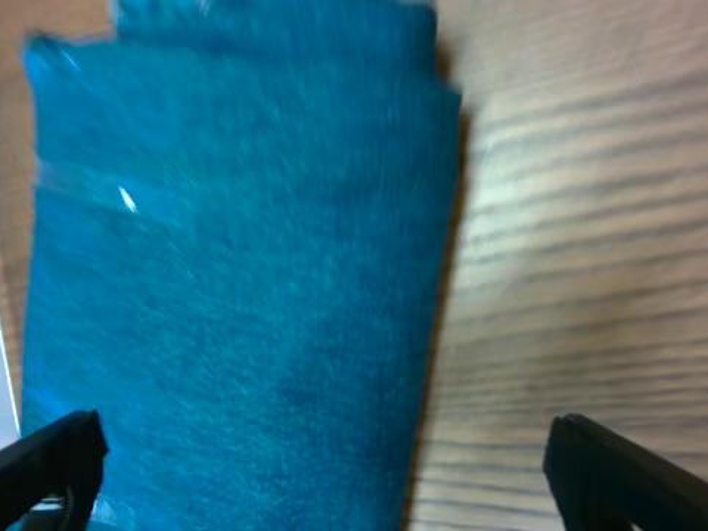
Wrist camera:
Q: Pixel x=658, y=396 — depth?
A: 17.8 cm.
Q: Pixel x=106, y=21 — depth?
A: 24.7 cm.
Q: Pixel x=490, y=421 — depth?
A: 19.7 cm.
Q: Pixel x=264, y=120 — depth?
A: 14.7 cm.
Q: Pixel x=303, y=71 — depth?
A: 14.2 cm.
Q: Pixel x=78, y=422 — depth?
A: 8.4 cm.
